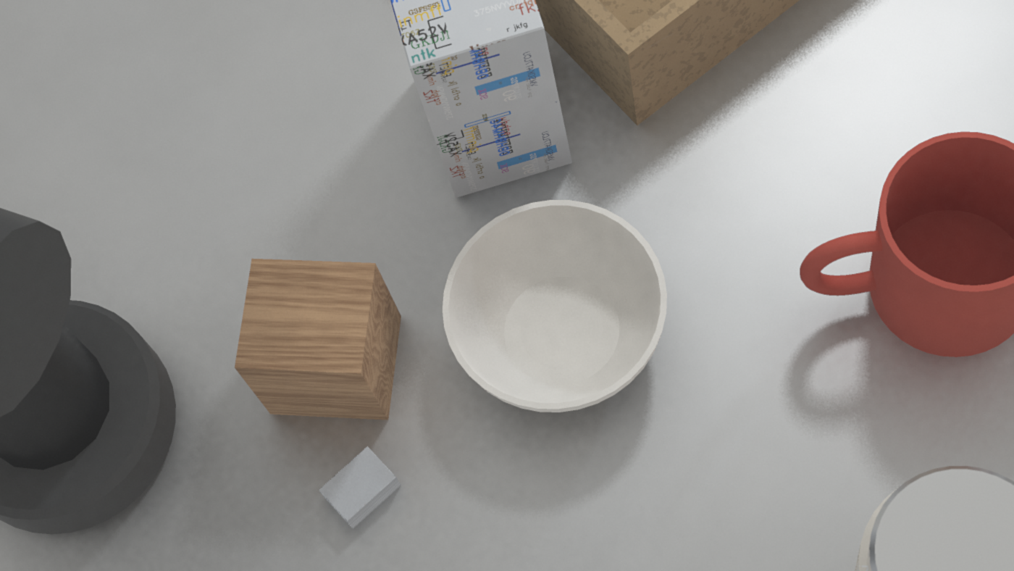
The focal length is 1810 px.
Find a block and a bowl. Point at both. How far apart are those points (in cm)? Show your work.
Block: pixel (360, 487), depth ~ 88.0 cm
Bowl: pixel (555, 305), depth ~ 91.6 cm
Offset across the image ~ 13.0 cm
Depth offset = 91.6 - 88.0 = 3.6 cm
Total distance = sqrt(offset across the image**2 + depth offset**2) = sqrt(13.0**2 + 3.6**2) = 13.5 cm
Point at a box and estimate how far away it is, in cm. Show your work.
Location: (484, 88)
Edge pixels: (420, 99), (551, 62)
Span in the image = sqrt((551 - 420)**2 + (99 - 62)**2) = 136 px
Actual span ~ 6.4 cm
Distance = focal length * actual span / span in the image = 1810 * 6.4 / 136 = 85.2 cm
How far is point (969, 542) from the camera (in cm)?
70.0
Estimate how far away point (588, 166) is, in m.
0.948
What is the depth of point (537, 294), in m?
0.919
